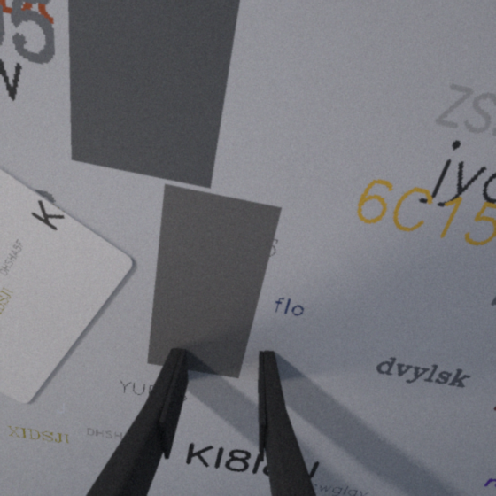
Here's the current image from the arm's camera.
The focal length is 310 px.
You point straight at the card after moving 2.3 inches to the left and 1.4 inches up.
